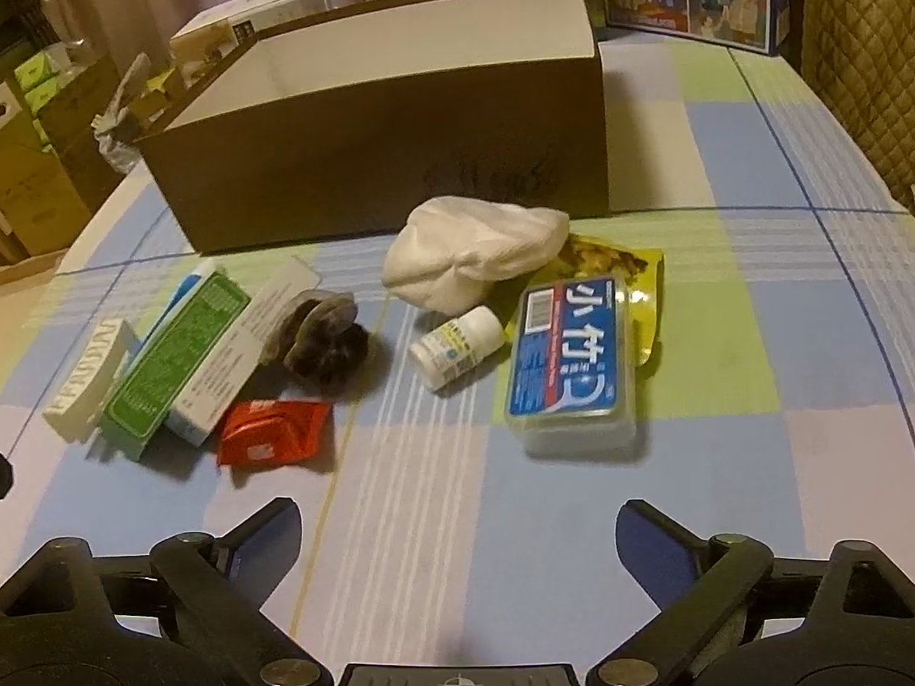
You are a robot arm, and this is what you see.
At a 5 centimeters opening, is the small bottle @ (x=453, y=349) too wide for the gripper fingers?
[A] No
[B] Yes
A

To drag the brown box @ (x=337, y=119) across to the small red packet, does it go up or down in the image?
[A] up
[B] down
B

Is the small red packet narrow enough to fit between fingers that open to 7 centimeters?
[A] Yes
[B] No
A

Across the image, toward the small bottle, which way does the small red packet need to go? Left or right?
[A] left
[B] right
B

